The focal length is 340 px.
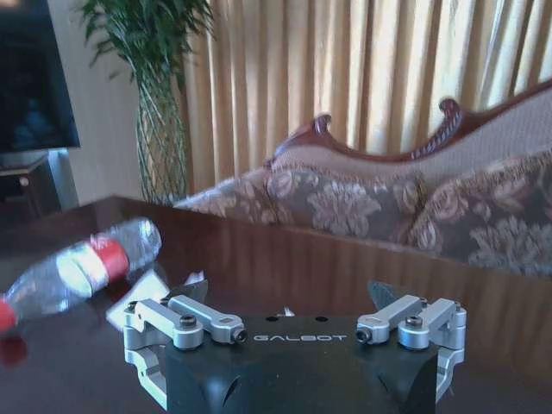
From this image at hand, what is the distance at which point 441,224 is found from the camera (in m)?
1.275

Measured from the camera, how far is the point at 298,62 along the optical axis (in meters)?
2.201

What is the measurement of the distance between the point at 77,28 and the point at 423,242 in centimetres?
258.8

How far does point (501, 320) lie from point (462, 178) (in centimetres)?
109.6

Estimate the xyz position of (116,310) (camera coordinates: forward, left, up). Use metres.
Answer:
(0.376, 0.174, -0.114)

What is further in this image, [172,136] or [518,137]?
[172,136]

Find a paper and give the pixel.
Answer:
[139, 289]

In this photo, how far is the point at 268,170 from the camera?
6.153 ft

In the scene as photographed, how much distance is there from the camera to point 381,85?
2000 millimetres

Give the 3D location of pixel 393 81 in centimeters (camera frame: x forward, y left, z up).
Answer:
(196.5, -70.9, 74.8)

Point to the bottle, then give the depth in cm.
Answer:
(80, 266), 39.3 cm

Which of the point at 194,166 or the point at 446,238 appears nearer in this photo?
the point at 446,238

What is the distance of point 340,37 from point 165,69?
105.8cm

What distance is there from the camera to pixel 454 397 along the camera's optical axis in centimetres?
26.4

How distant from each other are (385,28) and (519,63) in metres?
0.705

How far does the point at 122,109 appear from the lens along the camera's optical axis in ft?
8.968

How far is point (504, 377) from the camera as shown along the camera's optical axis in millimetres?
278

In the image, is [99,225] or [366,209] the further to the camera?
[366,209]

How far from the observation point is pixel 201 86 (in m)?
2.574
